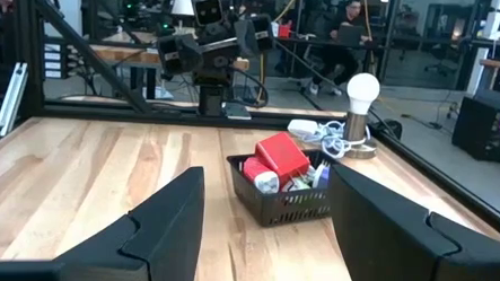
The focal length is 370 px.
Which side edge of the frame is the white bulb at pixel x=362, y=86 farthest from: right or left? Answer: left
In a left-right flipped copy of this picture, which side would the red block at pixel x=278, y=152 be on relative to the white bulb, right or left? Answer: right
If the rule is 'grab the red block at pixel x=278, y=152 unless it is farther from the camera than the white bulb', should the red block at pixel x=278, y=152 be grabbed? Answer: yes
Suppose a leash fixed at the camera lets a toy go as far as the white bulb at most. Could the toy get to the red block at pixel x=278, y=152? Answer: yes
